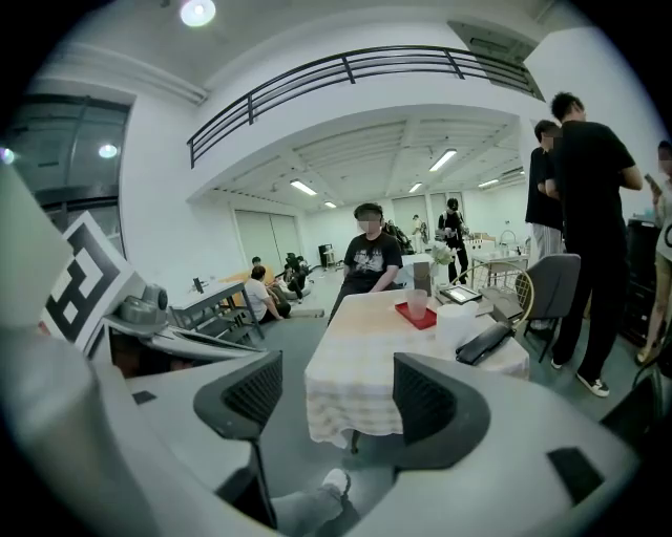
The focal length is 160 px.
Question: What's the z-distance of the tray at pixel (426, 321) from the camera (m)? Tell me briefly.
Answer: About 0.52 m from the camera.

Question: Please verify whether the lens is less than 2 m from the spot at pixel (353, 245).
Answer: yes

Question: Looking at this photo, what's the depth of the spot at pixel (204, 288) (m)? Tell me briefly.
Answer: About 1.71 m from the camera.

